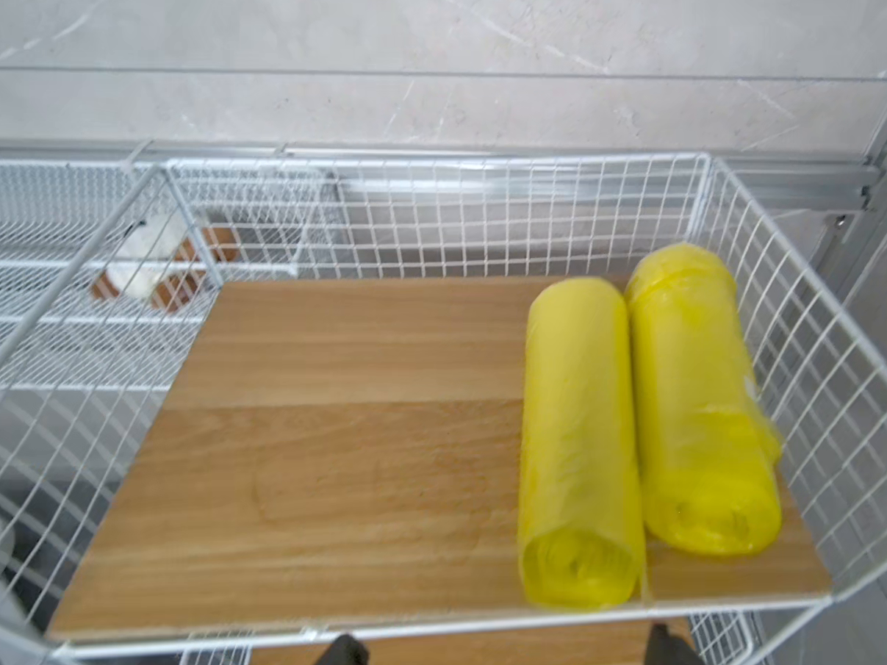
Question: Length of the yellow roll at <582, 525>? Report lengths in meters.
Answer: 0.134

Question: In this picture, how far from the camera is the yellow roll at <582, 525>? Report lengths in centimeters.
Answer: 15.1

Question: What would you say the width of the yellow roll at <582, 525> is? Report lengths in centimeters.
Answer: 4.1

